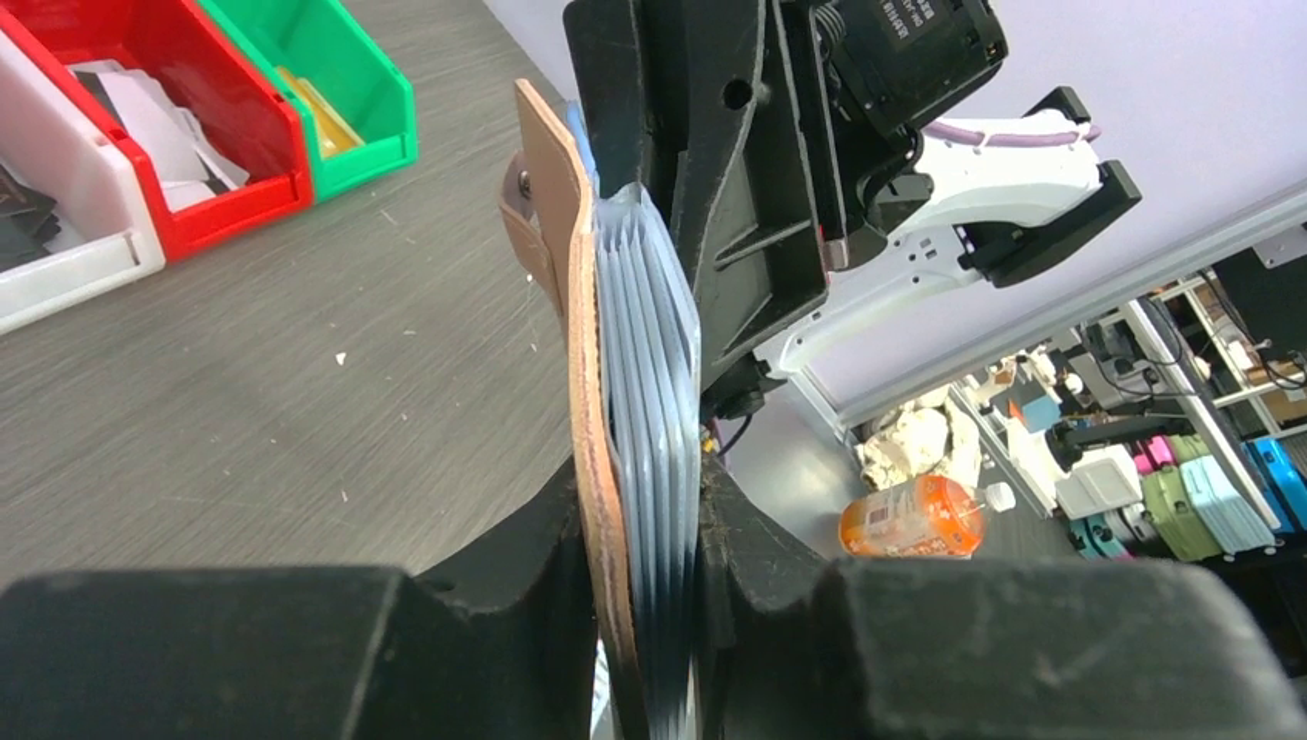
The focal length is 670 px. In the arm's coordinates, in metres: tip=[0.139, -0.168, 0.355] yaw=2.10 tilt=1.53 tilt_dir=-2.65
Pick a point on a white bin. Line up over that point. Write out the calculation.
White bin: at (56, 153)
Where the gripper would land: (224, 692)
Gap right in the image ≈ -0.187 m
Gap up in the image ≈ 0.247 m
Image right, in the arm's axes = (cos(yaw), sin(yaw)) = (cos(2.10), sin(2.10)) = (-0.505, 0.863)
Image up, in the arm's axes = (-sin(yaw), cos(yaw)) = (-0.863, -0.505)
Move = gap right × image right + gap up × image up = -0.187 × (-0.505, 0.863) + 0.247 × (-0.863, -0.505) = (-0.119, -0.286) m
Target = tip + move = (0.139, -0.168) + (-0.119, -0.286) = (0.020, -0.454) m
Distance to move = √((-0.119)² + (-0.286)²) = 0.310 m
Already lined up (within 0.02 m)? 0.310 ≥ 0.02, so no
